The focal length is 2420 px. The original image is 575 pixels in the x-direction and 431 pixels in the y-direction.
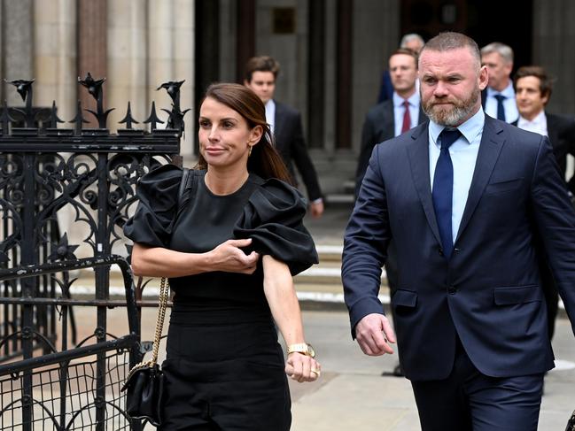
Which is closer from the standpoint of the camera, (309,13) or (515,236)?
(515,236)

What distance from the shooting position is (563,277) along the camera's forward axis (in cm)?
812

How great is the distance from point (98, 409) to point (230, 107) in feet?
9.38

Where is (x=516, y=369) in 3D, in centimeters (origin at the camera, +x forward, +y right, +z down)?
(805, 76, 51)

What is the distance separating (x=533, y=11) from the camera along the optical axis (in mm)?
30978

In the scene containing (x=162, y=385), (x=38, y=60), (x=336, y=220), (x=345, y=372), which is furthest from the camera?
(x=336, y=220)

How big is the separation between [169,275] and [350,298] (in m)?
0.62

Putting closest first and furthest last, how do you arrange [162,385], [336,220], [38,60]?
[162,385], [38,60], [336,220]

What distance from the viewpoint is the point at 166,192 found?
8.20 m

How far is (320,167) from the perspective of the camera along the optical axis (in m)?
31.5

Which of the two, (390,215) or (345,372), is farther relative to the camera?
(345,372)

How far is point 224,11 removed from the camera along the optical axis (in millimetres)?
31315

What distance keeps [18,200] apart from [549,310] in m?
3.36

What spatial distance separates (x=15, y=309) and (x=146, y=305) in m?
3.94

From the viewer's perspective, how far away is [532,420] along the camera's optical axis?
8.04 m

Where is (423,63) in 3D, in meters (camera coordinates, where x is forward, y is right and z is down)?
(8.19, 0.46, -0.52)

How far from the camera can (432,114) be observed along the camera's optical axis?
27.1ft

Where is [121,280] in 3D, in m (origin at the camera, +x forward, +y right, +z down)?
(21.54, -1.48, 0.58)

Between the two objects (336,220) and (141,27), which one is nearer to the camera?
(141,27)

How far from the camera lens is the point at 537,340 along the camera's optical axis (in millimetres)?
8145

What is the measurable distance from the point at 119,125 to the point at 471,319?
15.6 metres

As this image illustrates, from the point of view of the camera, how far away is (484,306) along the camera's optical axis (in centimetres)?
814

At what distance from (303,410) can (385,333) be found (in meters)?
6.03
